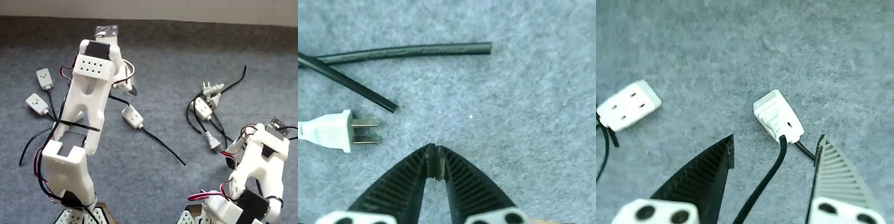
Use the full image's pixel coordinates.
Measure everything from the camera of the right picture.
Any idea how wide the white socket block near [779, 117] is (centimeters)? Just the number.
3.1
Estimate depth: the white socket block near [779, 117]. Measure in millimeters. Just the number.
190
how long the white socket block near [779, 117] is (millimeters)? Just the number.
53
